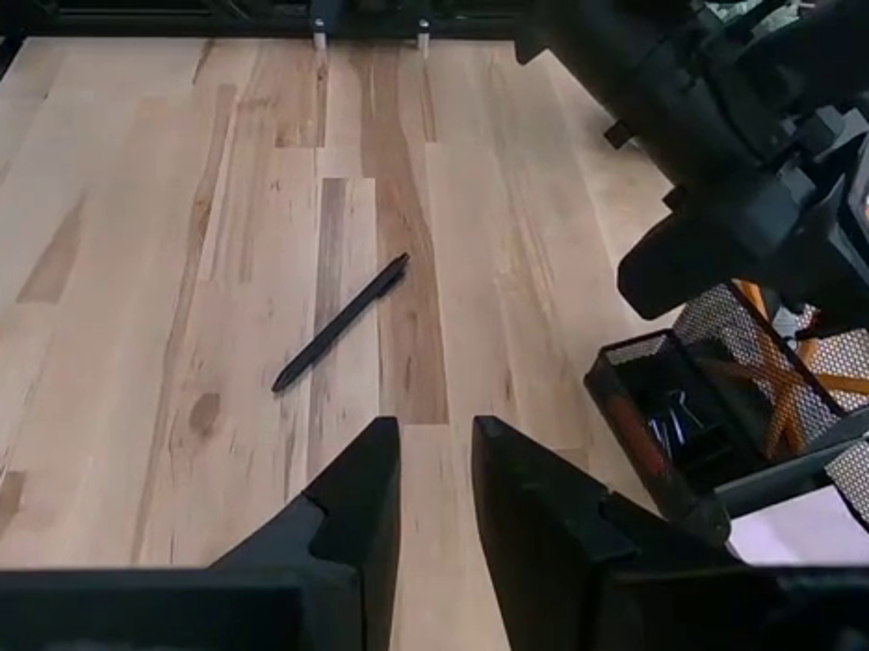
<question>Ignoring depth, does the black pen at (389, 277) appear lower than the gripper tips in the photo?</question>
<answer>no</answer>
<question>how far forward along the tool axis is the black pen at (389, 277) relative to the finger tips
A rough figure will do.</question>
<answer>approximately 13 in</answer>
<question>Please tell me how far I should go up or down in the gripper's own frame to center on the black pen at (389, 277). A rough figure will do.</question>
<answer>2 in down</answer>
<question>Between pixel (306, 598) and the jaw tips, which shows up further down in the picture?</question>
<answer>pixel (306, 598)</answer>
